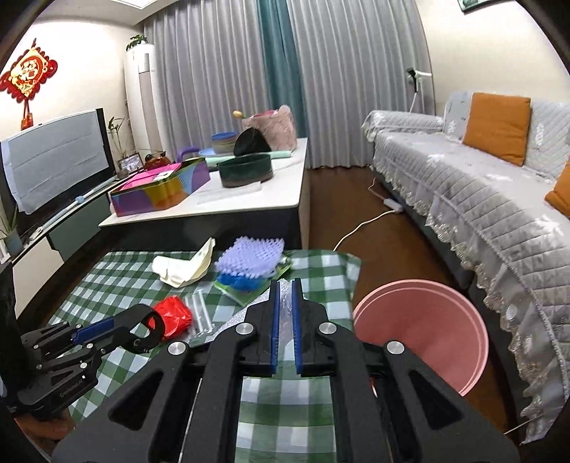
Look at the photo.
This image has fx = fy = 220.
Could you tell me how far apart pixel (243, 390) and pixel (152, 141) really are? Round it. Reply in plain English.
A straight line from pixel (243, 390) to pixel (152, 141) would be 7 ft long.
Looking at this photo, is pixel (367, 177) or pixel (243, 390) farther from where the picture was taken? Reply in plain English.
From the camera's viewpoint, the farther of pixel (367, 177) and pixel (243, 390) is pixel (367, 177).
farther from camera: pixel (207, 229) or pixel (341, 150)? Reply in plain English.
Comparing pixel (207, 229) with pixel (341, 150), the object at greater depth is pixel (341, 150).
